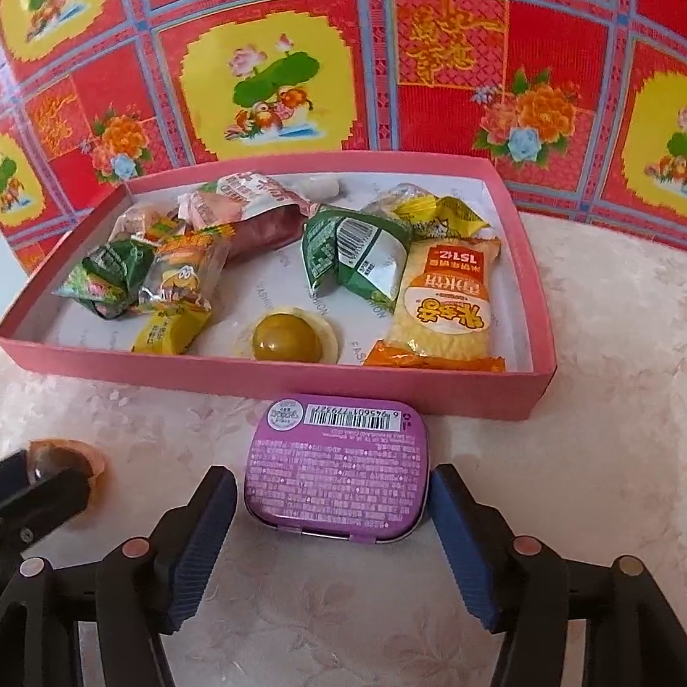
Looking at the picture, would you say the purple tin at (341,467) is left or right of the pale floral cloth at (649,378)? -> left
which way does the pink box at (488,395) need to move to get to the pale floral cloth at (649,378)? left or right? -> right
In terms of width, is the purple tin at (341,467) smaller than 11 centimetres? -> Yes.
